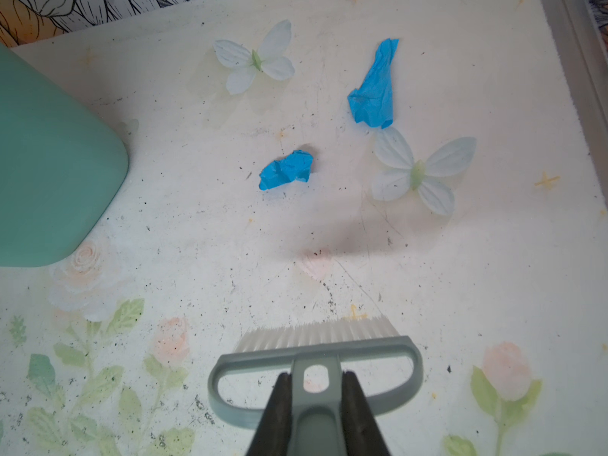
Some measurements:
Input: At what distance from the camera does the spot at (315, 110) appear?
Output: 30.7 cm
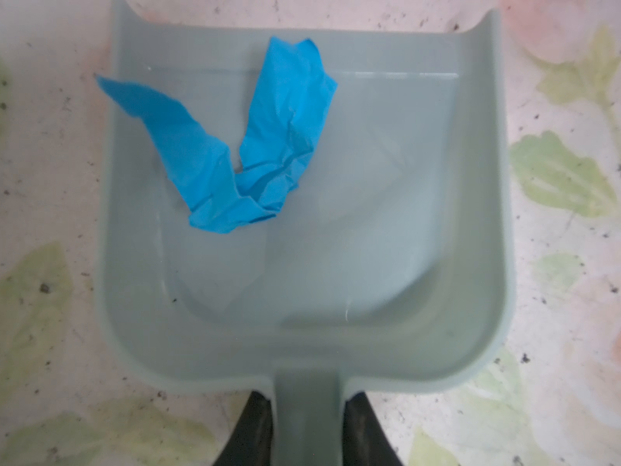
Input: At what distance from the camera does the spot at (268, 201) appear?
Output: 8.9 cm
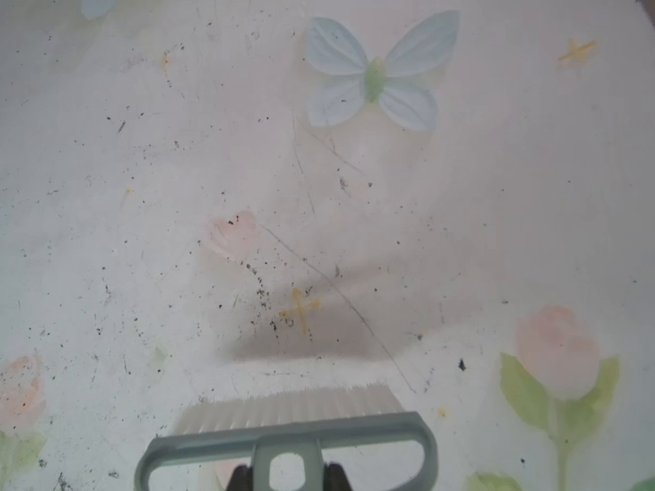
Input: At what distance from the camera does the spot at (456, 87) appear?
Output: 25.4 cm
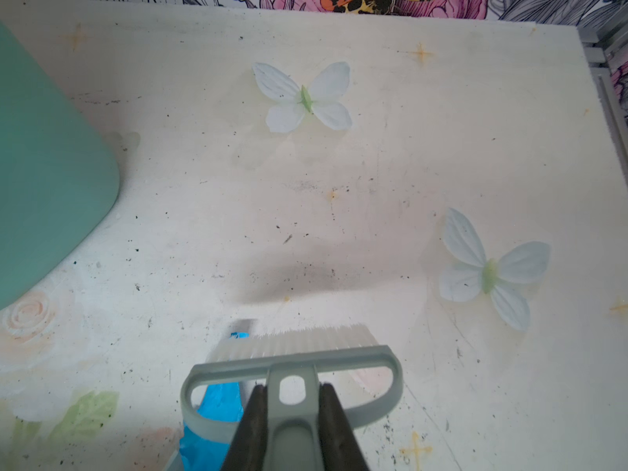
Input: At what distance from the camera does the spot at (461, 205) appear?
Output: 27.2 cm
